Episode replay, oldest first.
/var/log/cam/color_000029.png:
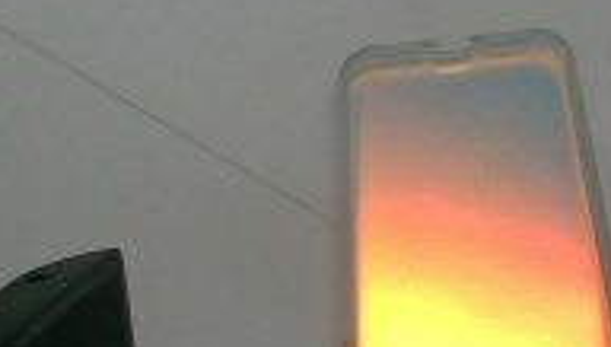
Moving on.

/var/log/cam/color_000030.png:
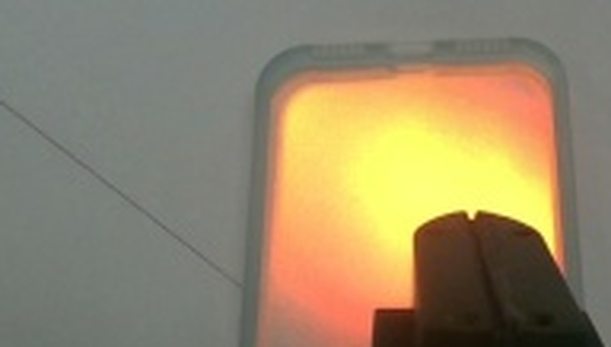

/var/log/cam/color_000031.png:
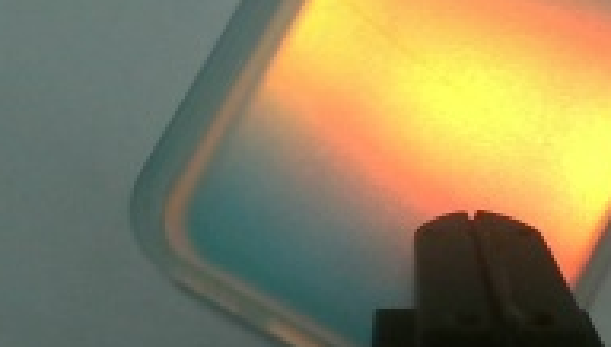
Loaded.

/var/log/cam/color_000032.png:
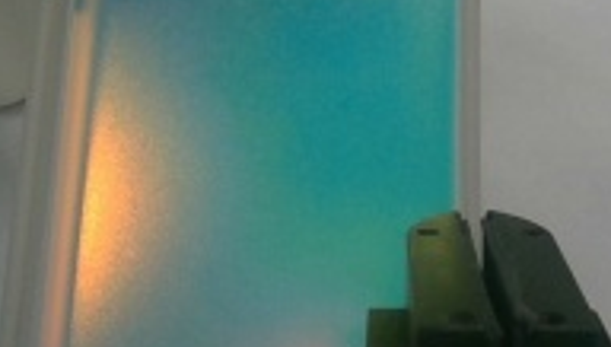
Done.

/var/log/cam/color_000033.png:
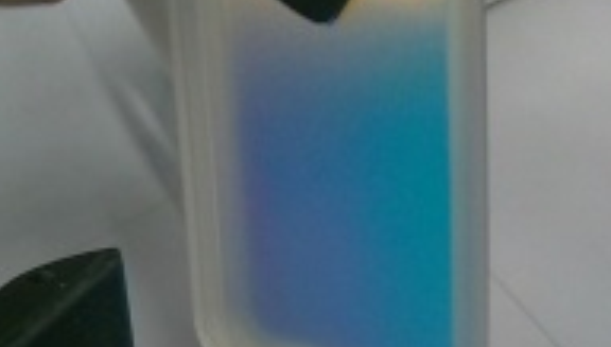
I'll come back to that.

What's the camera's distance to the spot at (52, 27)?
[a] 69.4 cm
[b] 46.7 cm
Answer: [b] 46.7 cm
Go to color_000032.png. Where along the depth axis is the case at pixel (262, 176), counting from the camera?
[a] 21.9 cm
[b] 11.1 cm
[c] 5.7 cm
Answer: [b] 11.1 cm
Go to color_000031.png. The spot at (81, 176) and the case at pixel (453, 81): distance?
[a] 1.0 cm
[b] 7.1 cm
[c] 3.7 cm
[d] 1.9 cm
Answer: [b] 7.1 cm
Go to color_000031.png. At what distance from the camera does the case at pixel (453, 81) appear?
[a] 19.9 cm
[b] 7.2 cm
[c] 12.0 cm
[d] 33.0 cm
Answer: [c] 12.0 cm
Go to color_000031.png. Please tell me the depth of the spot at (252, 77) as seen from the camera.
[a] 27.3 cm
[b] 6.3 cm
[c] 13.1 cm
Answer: [c] 13.1 cm
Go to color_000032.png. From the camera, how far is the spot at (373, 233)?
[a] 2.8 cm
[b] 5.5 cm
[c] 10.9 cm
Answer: [c] 10.9 cm
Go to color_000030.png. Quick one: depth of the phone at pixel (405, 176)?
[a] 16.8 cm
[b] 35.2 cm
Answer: [a] 16.8 cm
